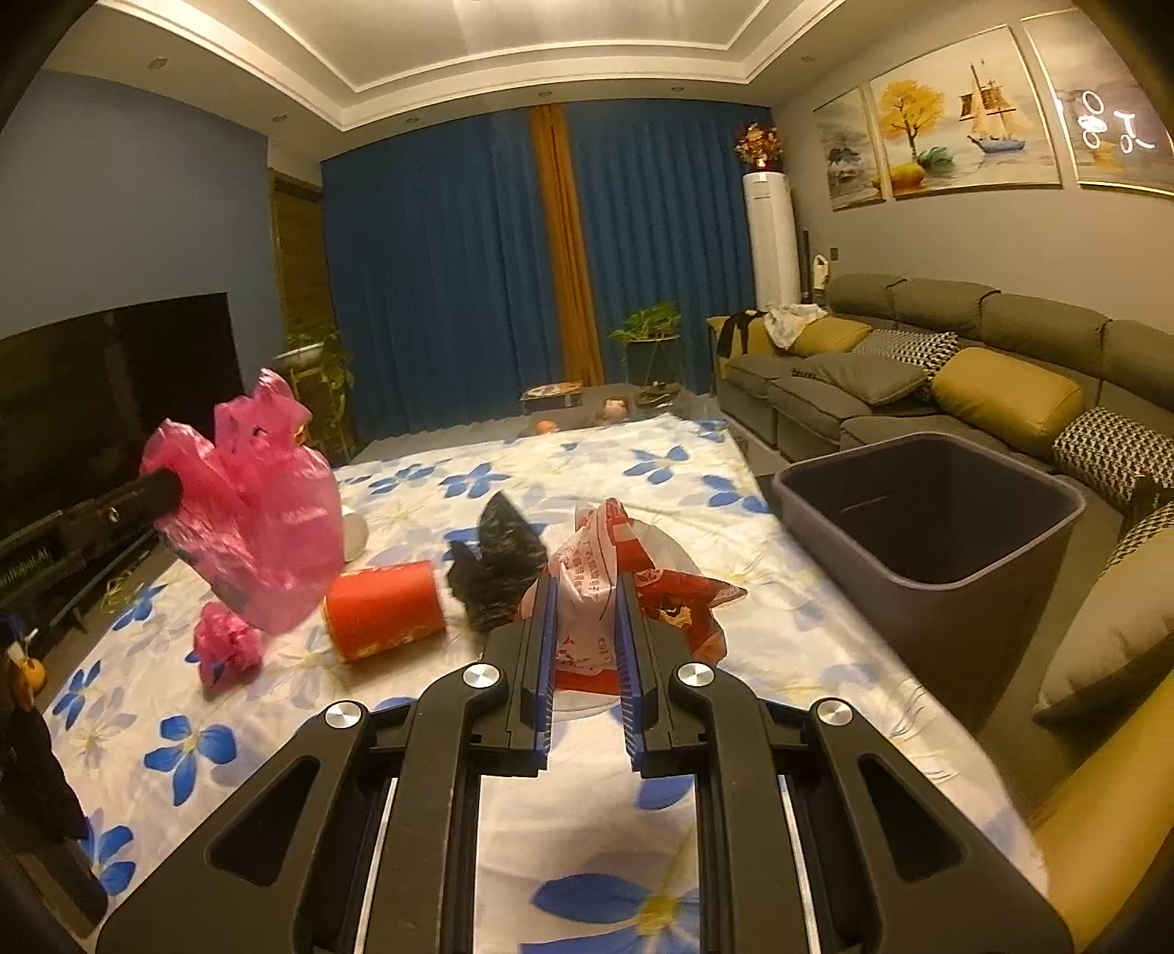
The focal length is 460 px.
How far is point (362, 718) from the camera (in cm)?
6.3
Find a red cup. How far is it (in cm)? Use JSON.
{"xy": [386, 610], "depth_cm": 27.3}
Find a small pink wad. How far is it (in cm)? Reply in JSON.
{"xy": [228, 646], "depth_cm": 24.7}
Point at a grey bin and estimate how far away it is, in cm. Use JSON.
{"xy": [932, 514], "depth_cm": 38.3}
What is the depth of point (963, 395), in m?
1.18
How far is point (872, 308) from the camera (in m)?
2.01
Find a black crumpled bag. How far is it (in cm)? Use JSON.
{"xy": [500, 558], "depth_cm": 29.6}
